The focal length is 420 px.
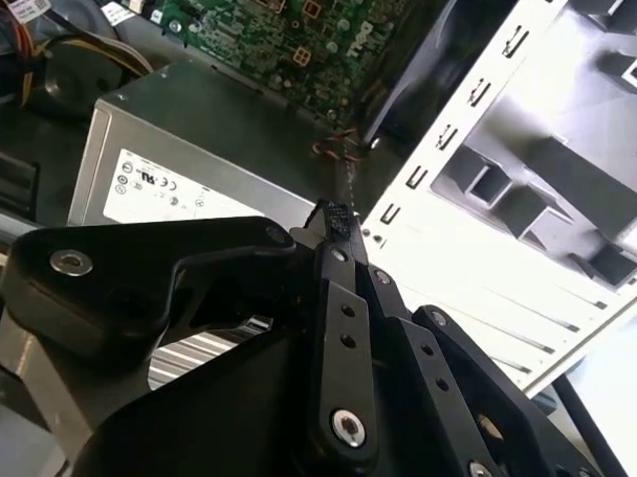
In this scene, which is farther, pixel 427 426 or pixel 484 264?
pixel 484 264

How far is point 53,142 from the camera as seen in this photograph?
317mm

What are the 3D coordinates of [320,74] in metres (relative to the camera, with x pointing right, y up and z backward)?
(0.001, 0.127, -0.321)

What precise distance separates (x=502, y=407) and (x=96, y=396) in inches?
3.16

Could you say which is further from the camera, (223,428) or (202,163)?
(202,163)

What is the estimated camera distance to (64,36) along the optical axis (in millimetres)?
305

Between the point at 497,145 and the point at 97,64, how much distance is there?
33.5cm

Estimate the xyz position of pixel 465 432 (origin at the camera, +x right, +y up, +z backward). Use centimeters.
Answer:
(2.5, -3.4, -7.1)

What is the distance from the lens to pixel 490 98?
17.4cm

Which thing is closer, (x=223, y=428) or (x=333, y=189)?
(x=223, y=428)

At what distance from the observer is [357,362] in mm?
77

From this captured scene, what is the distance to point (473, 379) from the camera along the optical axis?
0.098 metres

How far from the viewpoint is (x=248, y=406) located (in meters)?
0.066

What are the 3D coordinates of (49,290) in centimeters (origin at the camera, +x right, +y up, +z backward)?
(-4.2, -0.8, -6.4)

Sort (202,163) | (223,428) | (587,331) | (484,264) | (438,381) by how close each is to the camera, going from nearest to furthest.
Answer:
(223,428), (438,381), (202,163), (484,264), (587,331)

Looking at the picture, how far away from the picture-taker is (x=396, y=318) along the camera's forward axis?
0.323ft

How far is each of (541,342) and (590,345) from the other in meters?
0.061

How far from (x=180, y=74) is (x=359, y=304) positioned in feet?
0.788

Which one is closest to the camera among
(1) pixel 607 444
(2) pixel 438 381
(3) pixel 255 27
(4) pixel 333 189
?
(2) pixel 438 381

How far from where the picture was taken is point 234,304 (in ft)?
0.338

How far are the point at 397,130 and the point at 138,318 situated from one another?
0.163m

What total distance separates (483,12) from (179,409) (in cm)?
18.9

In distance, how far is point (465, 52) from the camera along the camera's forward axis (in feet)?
0.585
